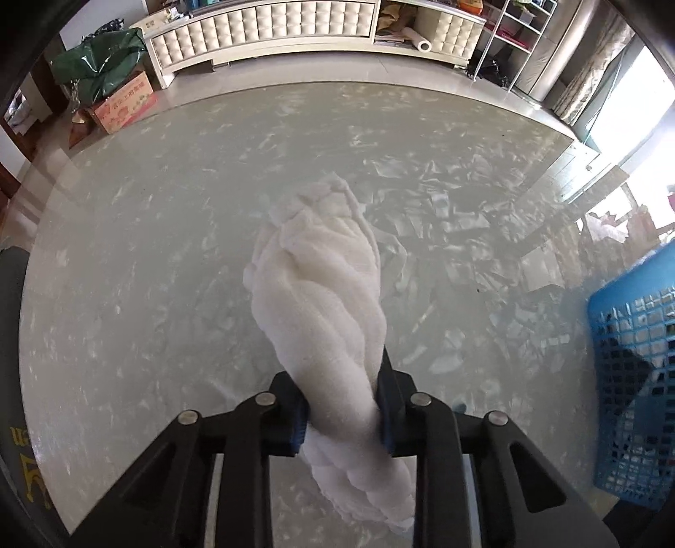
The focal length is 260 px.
depth gap the spot at pixel [460, 275] vs the spot at pixel [345, 313] ... 1.8 inches.
the spot at pixel [526, 215] z-depth ... 6.0 inches.
measured depth of the spot at pixel [469, 365] ... 4.6 inches.
the spot at pixel [340, 426] distance from lens ... 3.0 inches.
camera range to the spot at pixel [317, 234] ... 3.9 inches.
the spot at pixel [315, 279] camera distance ... 3.5 inches.
3D distance between the spot at pixel [340, 426] and the spot at pixel [469, 365] ... 3.1 inches.
